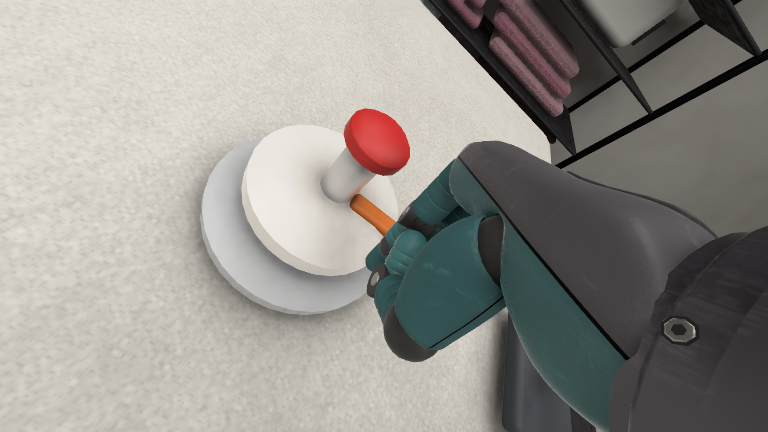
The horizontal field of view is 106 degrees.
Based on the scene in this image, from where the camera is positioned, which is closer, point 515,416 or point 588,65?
point 515,416

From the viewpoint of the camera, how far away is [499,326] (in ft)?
1.154

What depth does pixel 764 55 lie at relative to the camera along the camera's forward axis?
119.6 cm

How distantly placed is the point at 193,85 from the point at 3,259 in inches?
6.93

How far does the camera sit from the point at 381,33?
0.496 meters

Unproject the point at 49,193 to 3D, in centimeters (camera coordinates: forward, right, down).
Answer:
(17.4, -20.1, -1.4)

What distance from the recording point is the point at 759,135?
1.943 metres

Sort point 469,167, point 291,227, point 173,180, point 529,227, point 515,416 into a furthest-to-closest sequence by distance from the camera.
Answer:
1. point 515,416
2. point 173,180
3. point 291,227
4. point 469,167
5. point 529,227

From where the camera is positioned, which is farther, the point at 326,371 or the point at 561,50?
the point at 561,50

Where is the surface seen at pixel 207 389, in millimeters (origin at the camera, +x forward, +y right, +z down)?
(177, -108, 106)

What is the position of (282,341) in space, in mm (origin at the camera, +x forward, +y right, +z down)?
(211, -74, 92)

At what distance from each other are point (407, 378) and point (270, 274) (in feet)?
0.502

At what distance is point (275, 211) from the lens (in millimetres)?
180

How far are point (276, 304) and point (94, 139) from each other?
0.168m

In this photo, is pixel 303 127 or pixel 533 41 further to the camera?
pixel 533 41

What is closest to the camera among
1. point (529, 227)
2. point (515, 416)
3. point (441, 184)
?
point (529, 227)

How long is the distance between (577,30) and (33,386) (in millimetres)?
2601

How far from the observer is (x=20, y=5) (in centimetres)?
20.6

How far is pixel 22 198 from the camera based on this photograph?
16.6cm

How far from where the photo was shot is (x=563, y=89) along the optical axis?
1604 mm

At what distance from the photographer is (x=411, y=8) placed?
2.034 ft

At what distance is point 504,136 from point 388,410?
561 millimetres

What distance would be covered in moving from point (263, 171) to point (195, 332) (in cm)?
11.2
